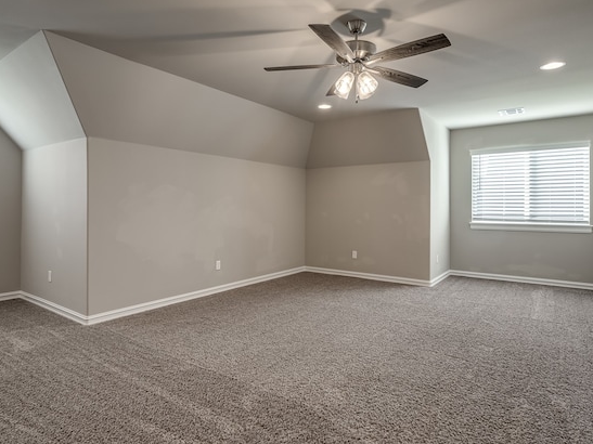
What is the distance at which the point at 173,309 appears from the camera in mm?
4302

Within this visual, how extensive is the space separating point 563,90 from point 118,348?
526 cm

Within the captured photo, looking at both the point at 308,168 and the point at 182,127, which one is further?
the point at 308,168

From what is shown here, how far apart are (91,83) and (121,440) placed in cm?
297

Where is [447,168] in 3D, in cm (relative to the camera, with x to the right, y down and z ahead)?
(253, -90, 616)

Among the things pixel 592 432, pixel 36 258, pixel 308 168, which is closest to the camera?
pixel 592 432

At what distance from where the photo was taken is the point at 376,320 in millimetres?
3889

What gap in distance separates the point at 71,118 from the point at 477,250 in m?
5.90

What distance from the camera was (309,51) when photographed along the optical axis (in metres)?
3.17

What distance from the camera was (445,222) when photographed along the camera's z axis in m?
6.09

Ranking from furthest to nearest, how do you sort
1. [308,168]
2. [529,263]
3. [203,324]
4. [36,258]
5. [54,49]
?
[308,168]
[529,263]
[36,258]
[203,324]
[54,49]

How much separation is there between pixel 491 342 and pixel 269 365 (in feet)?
6.40

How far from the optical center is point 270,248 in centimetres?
606

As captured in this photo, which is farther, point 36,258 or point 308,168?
point 308,168

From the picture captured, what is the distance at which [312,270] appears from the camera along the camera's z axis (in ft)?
22.1

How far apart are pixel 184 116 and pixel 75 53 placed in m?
1.28

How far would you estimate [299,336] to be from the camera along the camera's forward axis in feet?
11.2

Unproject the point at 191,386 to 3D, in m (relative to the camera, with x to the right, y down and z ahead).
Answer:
(-0.69, 1.08, 2.48)

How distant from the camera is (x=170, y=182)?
4.54 meters

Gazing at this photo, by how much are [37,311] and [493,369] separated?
4616 mm

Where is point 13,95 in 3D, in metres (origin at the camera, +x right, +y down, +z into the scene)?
(-2.92, -1.31, 3.93)

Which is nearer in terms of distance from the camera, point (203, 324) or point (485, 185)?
point (203, 324)

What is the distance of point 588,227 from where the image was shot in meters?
5.19
